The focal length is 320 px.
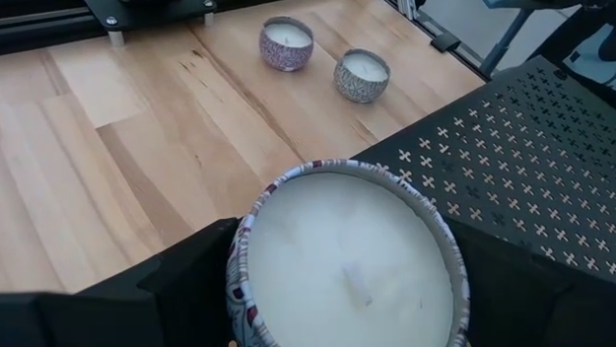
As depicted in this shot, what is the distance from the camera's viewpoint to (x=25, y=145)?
246mm

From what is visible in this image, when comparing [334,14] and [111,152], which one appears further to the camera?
[334,14]

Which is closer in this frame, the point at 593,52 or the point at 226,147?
the point at 226,147

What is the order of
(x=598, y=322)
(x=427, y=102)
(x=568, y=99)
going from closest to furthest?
(x=598, y=322)
(x=568, y=99)
(x=427, y=102)

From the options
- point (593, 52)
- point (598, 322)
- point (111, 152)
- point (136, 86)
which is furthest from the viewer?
point (593, 52)

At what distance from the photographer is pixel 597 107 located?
0.217 meters

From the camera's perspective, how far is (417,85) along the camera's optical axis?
1.366ft

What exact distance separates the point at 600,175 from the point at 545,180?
0.043 metres

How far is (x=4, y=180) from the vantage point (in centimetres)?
22.8

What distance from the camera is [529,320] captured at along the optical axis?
6.5cm

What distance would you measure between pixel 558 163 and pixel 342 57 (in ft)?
0.791

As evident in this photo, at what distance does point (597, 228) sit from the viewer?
0.507 ft

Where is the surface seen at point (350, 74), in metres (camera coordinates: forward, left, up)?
(0.344, -0.046, 0.107)

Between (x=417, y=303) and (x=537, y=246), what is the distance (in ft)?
0.302

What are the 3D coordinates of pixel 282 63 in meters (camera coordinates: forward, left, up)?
(0.362, 0.029, 0.124)

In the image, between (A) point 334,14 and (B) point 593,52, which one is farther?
(B) point 593,52

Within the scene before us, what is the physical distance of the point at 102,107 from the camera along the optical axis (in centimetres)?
28.2

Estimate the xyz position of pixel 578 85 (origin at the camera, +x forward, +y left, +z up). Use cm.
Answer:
(23.0, -19.6, 6.4)

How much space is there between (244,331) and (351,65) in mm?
333

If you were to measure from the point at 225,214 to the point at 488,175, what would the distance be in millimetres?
186

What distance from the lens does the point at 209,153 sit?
0.929ft

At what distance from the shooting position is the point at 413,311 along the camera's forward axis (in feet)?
0.263

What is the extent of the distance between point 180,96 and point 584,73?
801 millimetres
